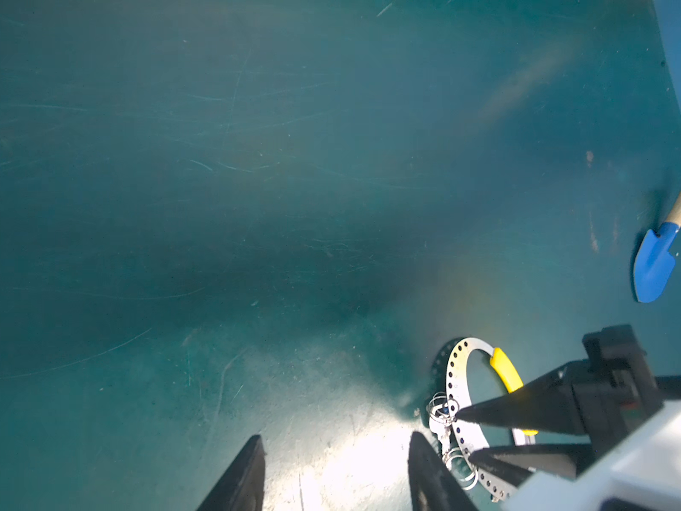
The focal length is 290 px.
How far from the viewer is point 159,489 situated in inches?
5.86

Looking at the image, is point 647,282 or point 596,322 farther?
point 647,282

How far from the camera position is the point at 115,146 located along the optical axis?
0.17 metres

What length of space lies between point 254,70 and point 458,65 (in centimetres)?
19.9

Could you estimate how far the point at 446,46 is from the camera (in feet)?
0.94

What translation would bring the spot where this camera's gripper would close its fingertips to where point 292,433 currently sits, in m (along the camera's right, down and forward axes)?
(-0.030, 0.052, 0.087)

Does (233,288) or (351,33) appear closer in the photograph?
(233,288)

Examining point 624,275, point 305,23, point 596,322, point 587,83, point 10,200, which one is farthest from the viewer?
point 587,83

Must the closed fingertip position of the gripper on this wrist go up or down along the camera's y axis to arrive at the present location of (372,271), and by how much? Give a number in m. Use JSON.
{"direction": "up", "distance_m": 0.044}

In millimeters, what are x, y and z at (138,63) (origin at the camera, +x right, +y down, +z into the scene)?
(-125, -110, 182)

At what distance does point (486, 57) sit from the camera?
30.7 cm

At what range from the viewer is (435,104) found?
271 millimetres

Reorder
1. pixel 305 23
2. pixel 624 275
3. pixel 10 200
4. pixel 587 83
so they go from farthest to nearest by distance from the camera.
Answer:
pixel 587 83, pixel 624 275, pixel 305 23, pixel 10 200

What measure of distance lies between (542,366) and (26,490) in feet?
1.23

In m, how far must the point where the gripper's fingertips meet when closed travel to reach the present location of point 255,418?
0.10

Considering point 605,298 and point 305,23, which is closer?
point 305,23

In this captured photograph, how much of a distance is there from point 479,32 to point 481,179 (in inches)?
5.92

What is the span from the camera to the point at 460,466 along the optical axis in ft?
0.72

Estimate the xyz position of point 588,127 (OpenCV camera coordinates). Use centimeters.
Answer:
(29.8, -14.3, 35.9)

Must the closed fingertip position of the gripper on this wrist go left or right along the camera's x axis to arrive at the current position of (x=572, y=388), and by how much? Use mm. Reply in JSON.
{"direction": "right", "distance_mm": 114}

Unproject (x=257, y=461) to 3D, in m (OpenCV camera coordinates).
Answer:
(-0.024, 0.055, 0.078)

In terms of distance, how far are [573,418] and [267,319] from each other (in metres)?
0.17

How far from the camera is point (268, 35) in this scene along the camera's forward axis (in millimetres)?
218

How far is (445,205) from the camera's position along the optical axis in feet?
0.84

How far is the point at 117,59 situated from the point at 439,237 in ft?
0.82

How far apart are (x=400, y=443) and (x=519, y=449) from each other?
77mm

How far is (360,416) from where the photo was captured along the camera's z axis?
19.8 centimetres
